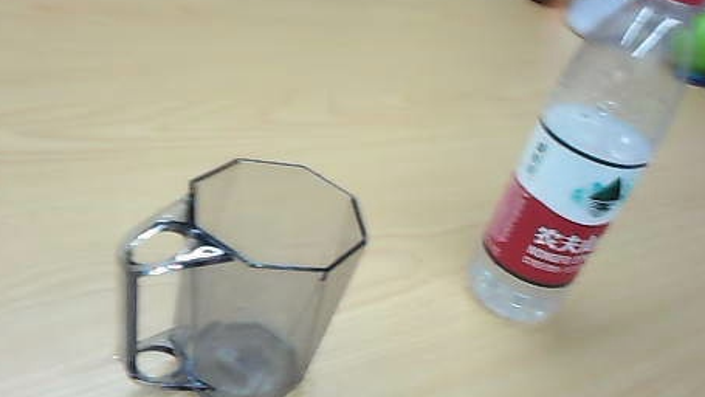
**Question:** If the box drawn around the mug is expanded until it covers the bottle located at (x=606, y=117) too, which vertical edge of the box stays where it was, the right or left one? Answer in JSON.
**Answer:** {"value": "left"}

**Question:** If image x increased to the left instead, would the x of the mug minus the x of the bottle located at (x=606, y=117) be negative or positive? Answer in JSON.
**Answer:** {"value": "positive"}

